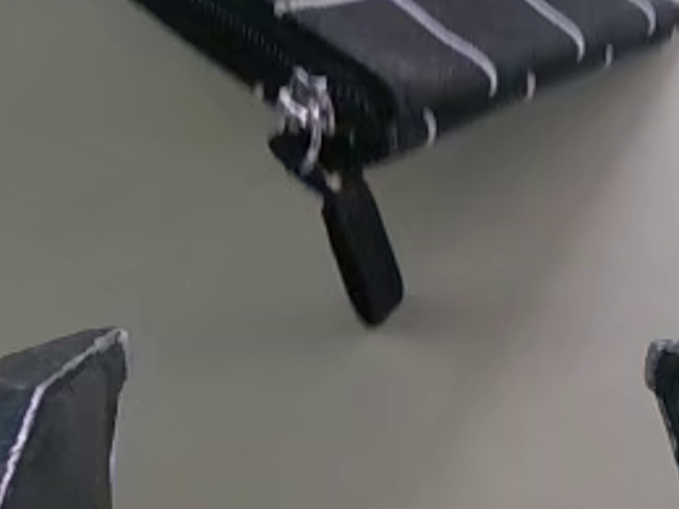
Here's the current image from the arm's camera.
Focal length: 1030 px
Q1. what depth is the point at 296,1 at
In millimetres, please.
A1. 179 millimeters.

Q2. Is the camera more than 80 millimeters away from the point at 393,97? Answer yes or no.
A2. Yes.

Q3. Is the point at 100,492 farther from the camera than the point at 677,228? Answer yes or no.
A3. No.

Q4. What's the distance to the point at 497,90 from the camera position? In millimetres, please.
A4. 183 millimeters.

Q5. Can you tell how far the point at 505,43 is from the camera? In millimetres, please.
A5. 196 millimeters.

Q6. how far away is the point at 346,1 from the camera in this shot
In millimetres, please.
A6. 187 millimeters.

